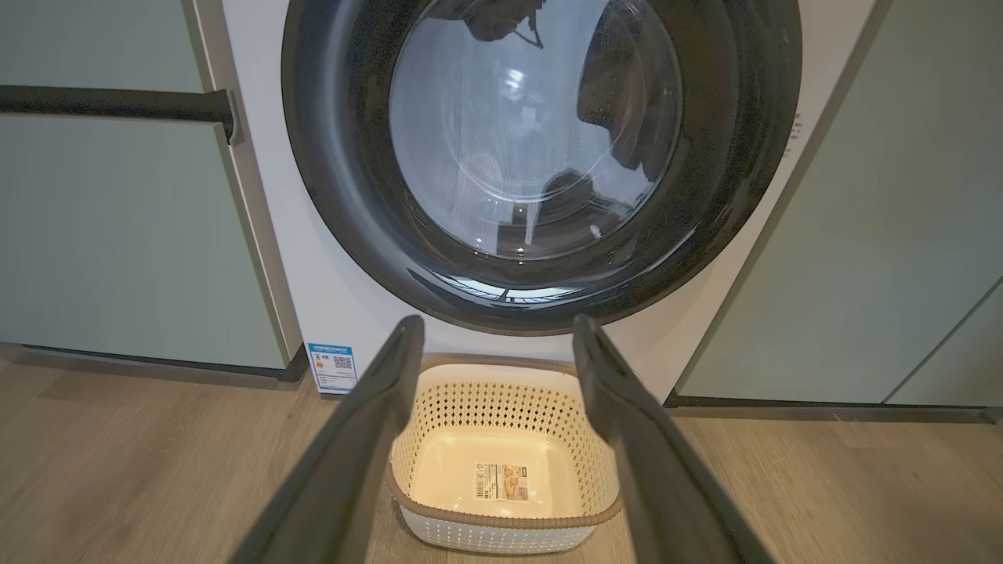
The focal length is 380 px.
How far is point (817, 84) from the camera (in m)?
0.355
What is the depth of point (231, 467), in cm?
55.8
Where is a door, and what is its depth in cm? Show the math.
Location: (336, 197)
Edges: (298, 168), (776, 168)
Apparent size = 776 - 298 = 478 px
Actual size ≈ 46.8 cm
Depth = focal length · actual size / apparent size = 380 · 46.8 / 478 = 37.2 cm
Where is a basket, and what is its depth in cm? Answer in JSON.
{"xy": [502, 392], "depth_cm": 60.0}
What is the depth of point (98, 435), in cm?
57.5
